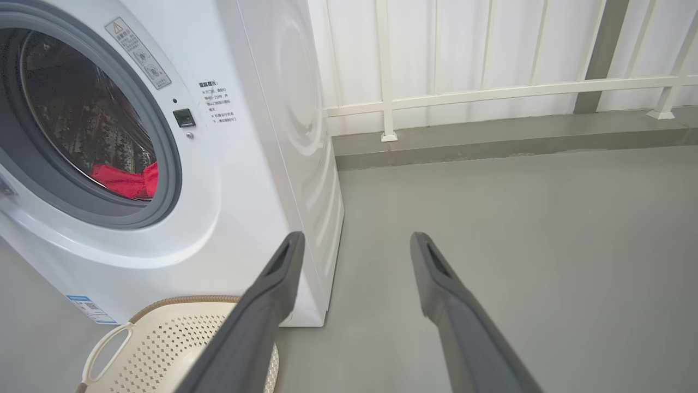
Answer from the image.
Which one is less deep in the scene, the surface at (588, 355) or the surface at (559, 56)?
The surface at (588, 355) is closer.
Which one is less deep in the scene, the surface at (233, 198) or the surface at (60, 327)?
The surface at (233, 198) is closer.
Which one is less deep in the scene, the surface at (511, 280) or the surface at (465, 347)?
The surface at (465, 347) is closer.
